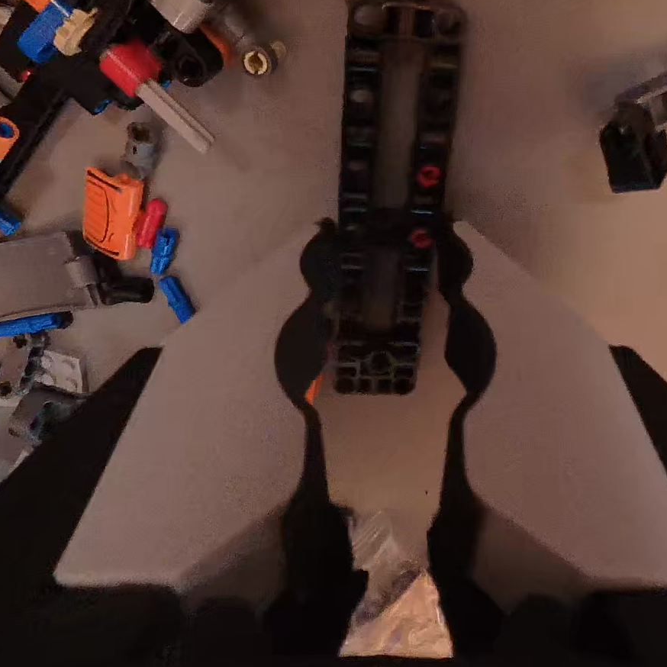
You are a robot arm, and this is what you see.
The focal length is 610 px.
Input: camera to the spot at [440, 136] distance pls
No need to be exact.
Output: 13 cm.
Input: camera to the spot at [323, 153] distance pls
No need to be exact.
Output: 15 cm.
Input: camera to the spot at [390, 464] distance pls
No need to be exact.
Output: 21 cm.
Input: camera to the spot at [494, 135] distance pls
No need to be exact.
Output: 13 cm.
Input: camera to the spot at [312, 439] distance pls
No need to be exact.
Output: 8 cm.
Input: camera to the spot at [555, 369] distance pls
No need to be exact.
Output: 9 cm.
